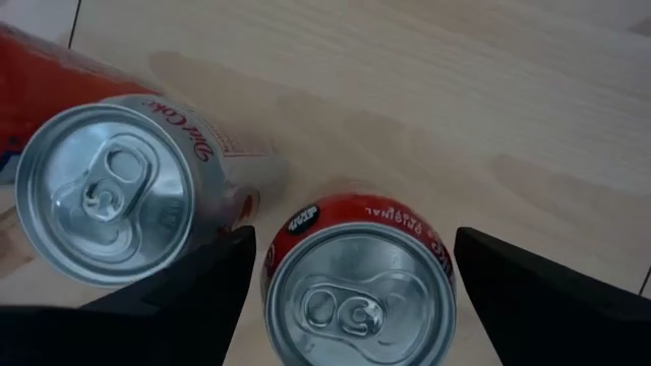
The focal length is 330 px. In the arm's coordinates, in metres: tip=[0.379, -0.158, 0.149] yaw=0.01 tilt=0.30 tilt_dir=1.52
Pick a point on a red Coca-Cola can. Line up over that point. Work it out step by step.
Red Coca-Cola can: at (358, 291)
Going straight down, the gripper lands at: (358, 243)
Offset right in the image ≈ -0.001 m
Offset up in the image ≈ -0.010 m
Image right, in the arm's axes = (cos(yaw), sin(yaw)) = (cos(0.01), sin(0.01)) = (1.000, 0.010)
Image up, in the arm's axes = (-sin(yaw), cos(yaw)) = (-0.010, 1.000)
Move = offset right × image right + offset up × image up = -0.001 × (1.000, 0.010) + (-0.010) × (-0.010, 1.000) = (-0.001, -0.010) m
Target = tip + move = (0.379, -0.158) + (-0.001, -0.010) = (0.378, -0.168) m
Distance to move = √((-0.001)² + (-0.010)²) = 0.010 m
Lined up before moving (within 0.02 m)? 0.010 < 0.02, so yes
